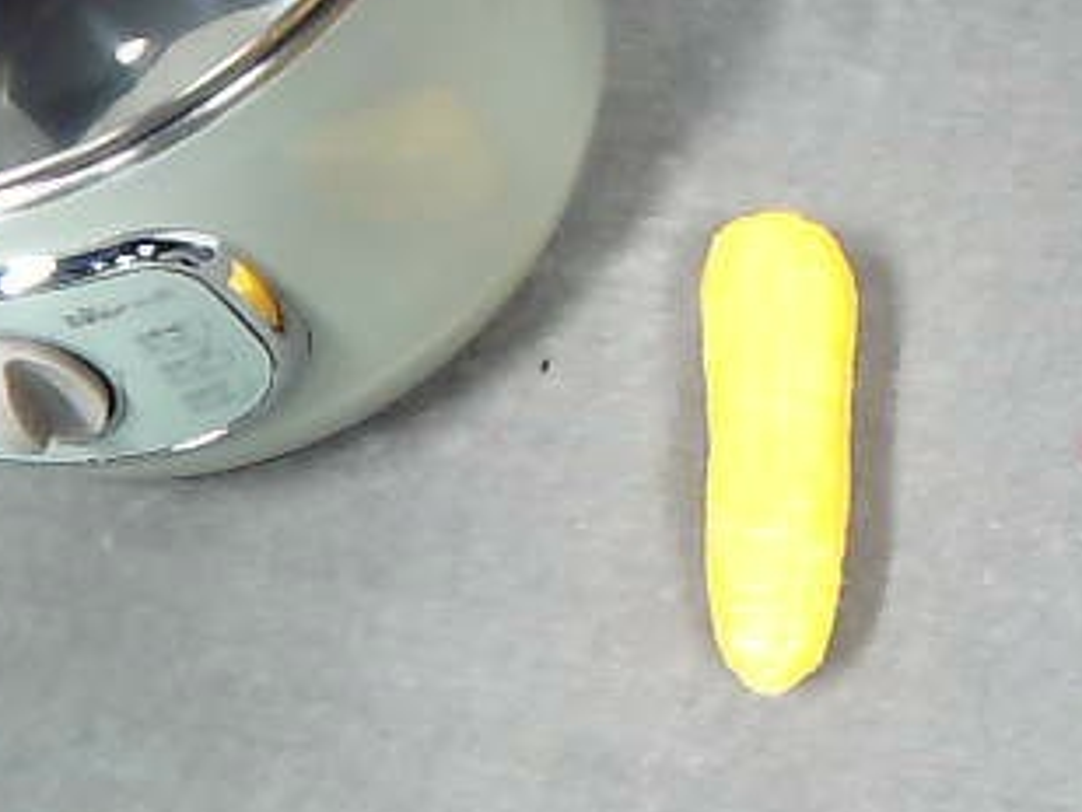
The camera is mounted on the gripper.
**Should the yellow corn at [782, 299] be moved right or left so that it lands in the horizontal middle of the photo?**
Left

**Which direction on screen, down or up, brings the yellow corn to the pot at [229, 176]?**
Up

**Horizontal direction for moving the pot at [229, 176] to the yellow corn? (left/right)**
Right

